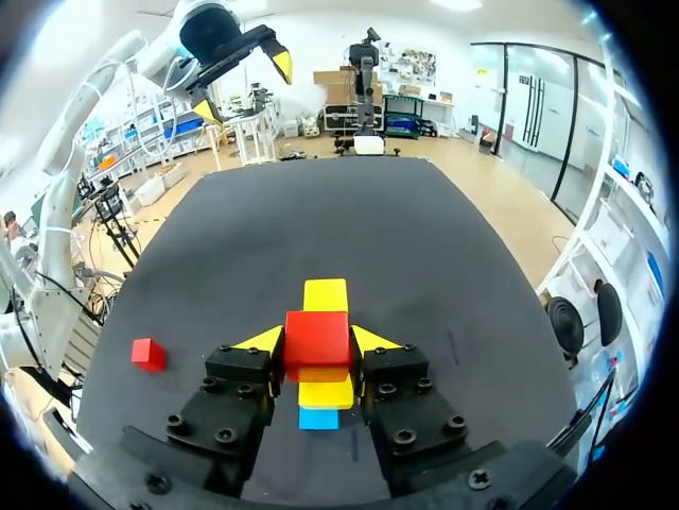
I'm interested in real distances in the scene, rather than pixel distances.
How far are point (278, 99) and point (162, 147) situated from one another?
92.21 inches

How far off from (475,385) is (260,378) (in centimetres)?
21.9

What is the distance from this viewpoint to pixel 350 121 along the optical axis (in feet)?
9.978

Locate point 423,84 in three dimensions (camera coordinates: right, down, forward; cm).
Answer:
(181.4, -303.9, 304.7)

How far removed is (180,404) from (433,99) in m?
4.764

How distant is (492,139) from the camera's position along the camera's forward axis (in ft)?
9.183

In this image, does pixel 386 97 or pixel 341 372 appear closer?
pixel 341 372

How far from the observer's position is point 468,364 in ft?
0.576

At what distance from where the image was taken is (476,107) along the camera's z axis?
3053 mm

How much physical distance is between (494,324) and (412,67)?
4.491 m

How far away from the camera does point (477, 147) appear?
3121 millimetres

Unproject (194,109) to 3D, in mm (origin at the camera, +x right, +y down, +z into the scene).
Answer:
(-151, -159, 189)

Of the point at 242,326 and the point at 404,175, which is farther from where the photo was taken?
the point at 404,175

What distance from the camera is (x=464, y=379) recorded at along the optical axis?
0.540ft

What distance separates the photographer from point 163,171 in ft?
7.910

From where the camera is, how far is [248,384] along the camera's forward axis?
6.2cm

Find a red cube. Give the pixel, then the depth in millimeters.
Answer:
[316,332], 97 millimeters

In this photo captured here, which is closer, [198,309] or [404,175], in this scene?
[198,309]
